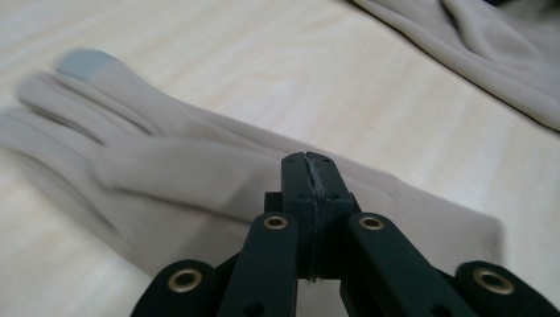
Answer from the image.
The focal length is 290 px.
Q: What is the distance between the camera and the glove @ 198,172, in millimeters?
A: 132 millimeters
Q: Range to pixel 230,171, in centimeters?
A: 13.5 centimeters
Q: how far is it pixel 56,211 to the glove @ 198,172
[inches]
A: 2.7 inches
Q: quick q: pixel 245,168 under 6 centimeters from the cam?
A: no
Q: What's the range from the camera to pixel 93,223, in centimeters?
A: 12.0 centimeters
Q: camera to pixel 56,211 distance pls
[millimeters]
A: 130 millimeters
